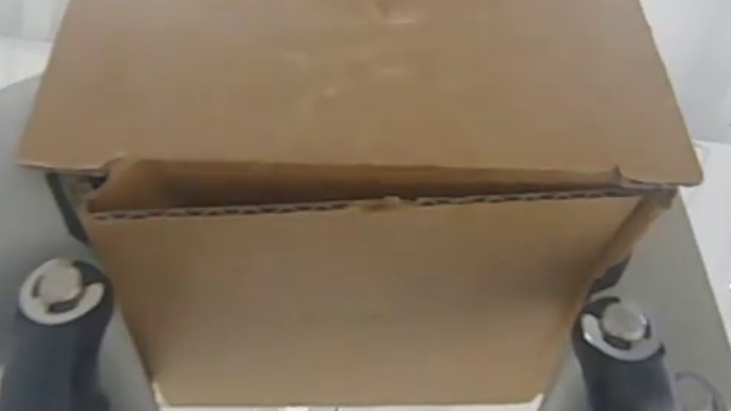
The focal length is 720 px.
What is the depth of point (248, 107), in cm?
9.2
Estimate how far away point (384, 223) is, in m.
0.092
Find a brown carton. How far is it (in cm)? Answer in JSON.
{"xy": [358, 79], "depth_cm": 9.6}
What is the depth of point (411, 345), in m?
0.117
